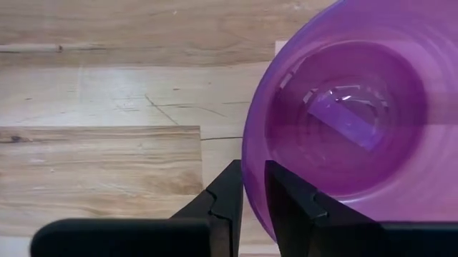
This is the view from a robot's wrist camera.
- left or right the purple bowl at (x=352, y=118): Right
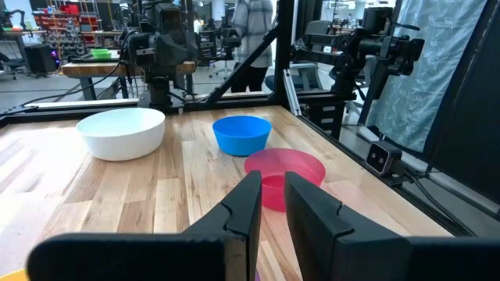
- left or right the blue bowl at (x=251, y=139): Left
